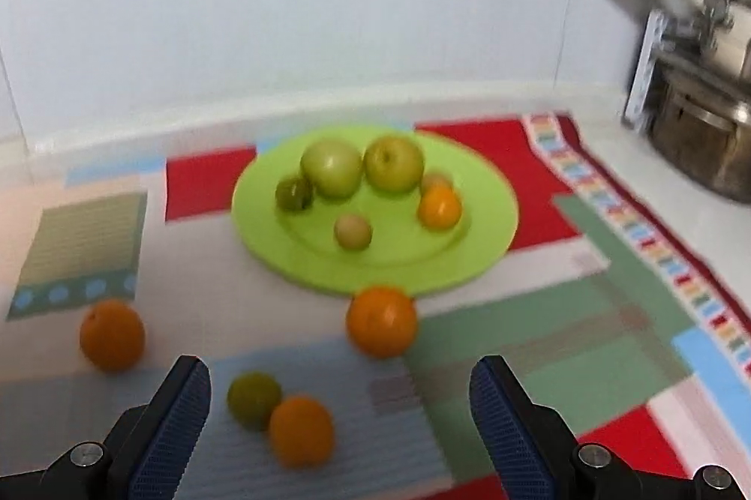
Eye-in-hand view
Q: How far should the jaws open to grab the green apple at <393, 162>? In cm, please.
A: Around 5 cm.
Q: Compute the norm of the vector from the lime green plate at <406, 256> to the metal pot at <710, 134>. In cm, please.
A: Around 39 cm.
Q: Which is closest to the camera between the lime green plate at <406, 256> and the metal pot at <710, 134>?
A: The lime green plate.
